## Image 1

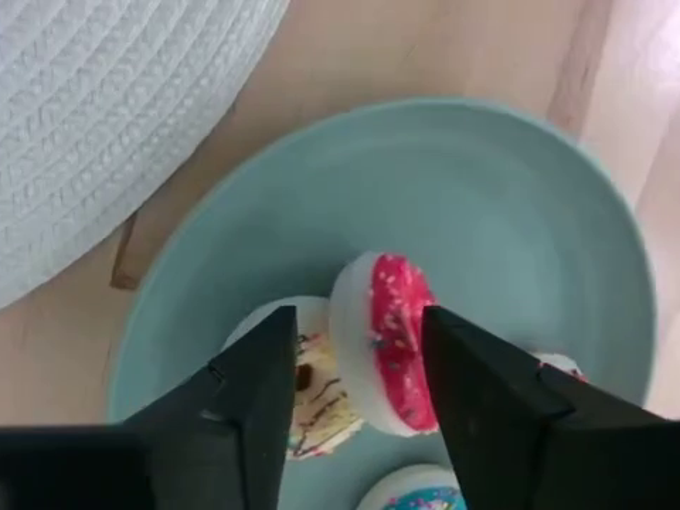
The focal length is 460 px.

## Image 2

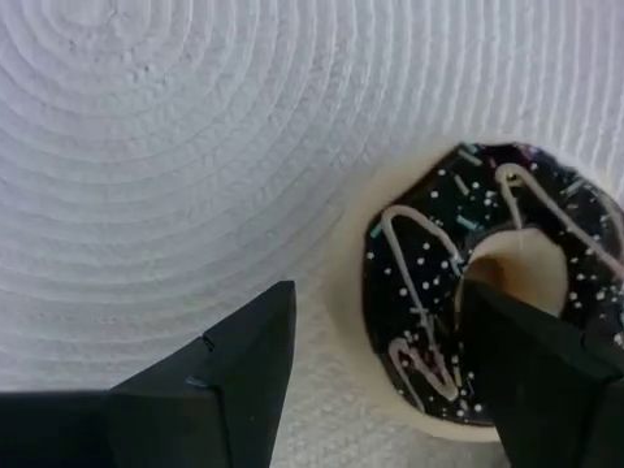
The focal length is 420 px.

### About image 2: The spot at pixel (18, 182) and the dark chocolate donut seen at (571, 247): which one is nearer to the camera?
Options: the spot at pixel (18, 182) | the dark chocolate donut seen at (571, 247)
the dark chocolate donut seen at (571, 247)

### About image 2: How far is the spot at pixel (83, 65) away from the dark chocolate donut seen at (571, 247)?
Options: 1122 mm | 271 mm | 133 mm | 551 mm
133 mm

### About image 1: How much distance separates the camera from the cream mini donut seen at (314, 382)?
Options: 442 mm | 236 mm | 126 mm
126 mm

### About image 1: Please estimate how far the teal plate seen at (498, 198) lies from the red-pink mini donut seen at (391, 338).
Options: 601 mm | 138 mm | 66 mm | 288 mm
66 mm

